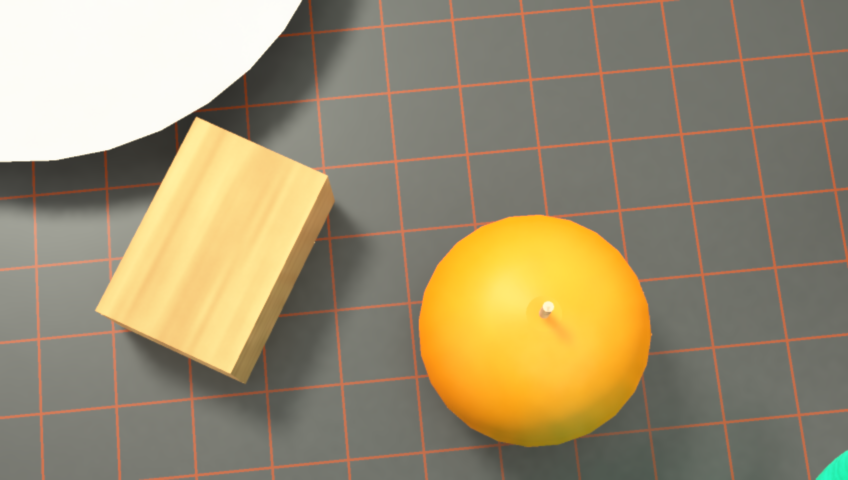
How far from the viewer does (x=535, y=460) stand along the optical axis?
1.111 feet

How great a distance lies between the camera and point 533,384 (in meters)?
0.292

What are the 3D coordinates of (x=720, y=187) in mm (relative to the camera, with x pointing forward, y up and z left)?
(355, 15, -86)

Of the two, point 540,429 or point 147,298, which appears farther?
point 147,298

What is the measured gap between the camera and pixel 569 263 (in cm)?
29.7

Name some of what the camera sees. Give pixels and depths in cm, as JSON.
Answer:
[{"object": "block", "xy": [219, 250], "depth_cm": 32.3}]

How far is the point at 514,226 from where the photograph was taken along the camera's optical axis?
1.006 feet

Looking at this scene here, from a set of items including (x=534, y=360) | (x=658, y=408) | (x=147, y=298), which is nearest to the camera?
(x=534, y=360)

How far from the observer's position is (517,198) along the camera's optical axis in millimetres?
355

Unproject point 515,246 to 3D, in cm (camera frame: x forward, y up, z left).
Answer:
(30.0, -0.2, -2.2)

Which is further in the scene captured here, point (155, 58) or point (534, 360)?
point (155, 58)

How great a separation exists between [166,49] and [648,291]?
0.155m

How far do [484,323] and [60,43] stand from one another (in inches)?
6.27

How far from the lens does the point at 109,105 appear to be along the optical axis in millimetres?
344

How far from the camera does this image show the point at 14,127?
1.119 feet

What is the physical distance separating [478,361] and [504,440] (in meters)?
0.027

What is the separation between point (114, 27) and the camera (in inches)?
14.23

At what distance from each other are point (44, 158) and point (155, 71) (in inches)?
1.58
